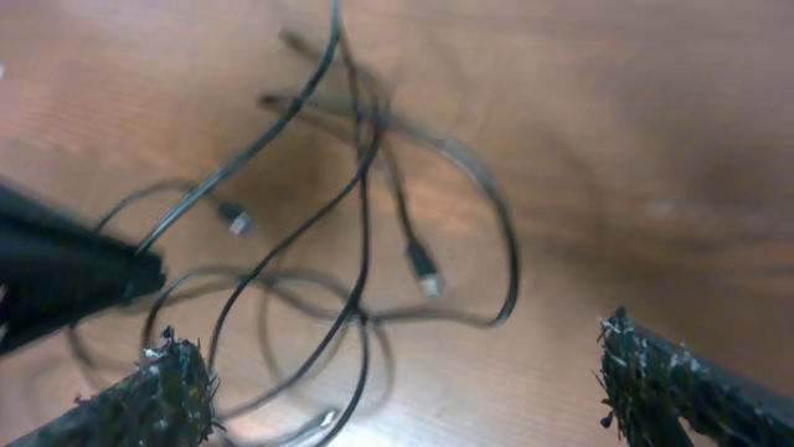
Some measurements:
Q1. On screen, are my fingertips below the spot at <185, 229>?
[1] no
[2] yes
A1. 2

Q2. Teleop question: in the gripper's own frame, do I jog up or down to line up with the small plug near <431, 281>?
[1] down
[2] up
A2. 1

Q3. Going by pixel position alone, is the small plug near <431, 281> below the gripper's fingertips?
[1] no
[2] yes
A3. 1

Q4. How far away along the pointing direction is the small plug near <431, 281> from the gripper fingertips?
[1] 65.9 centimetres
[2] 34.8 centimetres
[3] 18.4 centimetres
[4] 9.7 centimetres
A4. 3

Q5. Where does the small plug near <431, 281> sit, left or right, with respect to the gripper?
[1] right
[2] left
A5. 1

